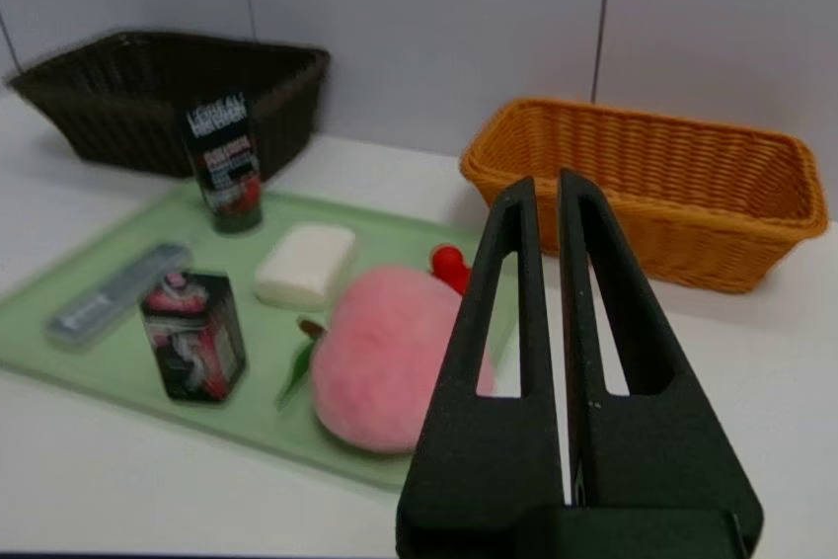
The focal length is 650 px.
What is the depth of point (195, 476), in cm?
36.5
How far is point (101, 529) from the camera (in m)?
0.334
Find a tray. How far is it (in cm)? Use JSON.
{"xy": [111, 369], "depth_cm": 43.1}
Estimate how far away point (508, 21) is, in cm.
64.8
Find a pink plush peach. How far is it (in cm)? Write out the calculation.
Location: (383, 345)
Opposite edges: (351, 443), (405, 268)
Apparent size = √((405 - 351)² + (443 - 268)²) = 183 px
Physical size ≈ 10.7 cm
Depth = focal length · physical size / apparent size = 650 · 10.7 / 183 = 38.0 cm
